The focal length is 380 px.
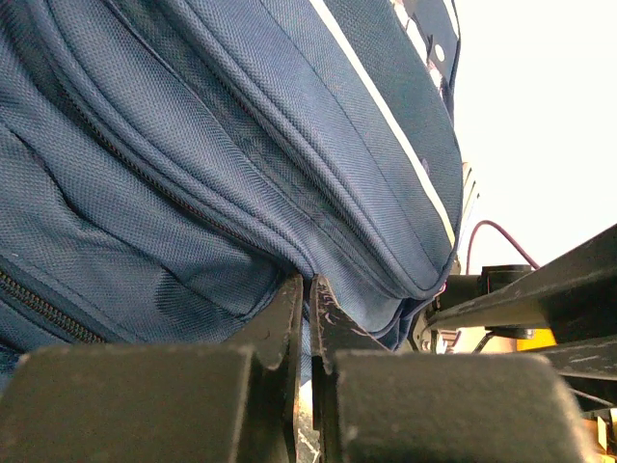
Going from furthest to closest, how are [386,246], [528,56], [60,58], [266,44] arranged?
[528,56], [386,246], [266,44], [60,58]

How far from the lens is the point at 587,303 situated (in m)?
0.197

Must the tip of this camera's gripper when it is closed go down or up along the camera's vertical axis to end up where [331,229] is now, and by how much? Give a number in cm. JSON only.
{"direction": "up", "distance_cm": 2.2}

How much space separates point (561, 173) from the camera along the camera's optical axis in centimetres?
66.0

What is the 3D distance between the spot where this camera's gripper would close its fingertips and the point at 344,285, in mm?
27

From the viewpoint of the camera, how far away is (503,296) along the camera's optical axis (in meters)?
0.213

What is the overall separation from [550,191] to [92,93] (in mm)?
776

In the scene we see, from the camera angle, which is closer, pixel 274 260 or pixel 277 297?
pixel 277 297

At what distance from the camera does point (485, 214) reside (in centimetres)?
77.9

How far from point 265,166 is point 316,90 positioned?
0.035 metres

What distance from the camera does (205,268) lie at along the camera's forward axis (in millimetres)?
135

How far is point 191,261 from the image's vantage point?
131 millimetres

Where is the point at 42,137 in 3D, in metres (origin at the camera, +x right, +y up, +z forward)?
(-0.077, 0.028, 0.107)

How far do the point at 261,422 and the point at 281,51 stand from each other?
4.58 inches

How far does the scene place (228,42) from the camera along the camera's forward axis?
0.359ft

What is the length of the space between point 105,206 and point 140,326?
1.76 inches

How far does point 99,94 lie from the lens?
10.4 centimetres

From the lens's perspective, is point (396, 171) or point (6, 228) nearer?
point (6, 228)

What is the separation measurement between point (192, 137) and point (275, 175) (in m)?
0.032

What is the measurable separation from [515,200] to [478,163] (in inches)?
4.18

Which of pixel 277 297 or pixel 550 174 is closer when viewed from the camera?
pixel 277 297

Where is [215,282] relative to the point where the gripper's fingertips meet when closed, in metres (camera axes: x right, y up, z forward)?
(-0.033, 0.002, -0.010)

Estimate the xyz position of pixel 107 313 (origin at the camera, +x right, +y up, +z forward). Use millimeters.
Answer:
(-69, -27, 127)

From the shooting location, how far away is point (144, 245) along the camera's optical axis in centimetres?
12.4

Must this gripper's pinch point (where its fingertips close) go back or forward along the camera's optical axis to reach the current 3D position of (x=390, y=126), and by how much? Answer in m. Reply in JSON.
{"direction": "forward", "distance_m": 0.026}

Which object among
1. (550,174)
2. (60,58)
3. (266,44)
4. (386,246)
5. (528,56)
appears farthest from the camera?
(550,174)

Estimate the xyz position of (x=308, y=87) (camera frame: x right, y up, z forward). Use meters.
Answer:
(-0.001, 0.053, 0.134)
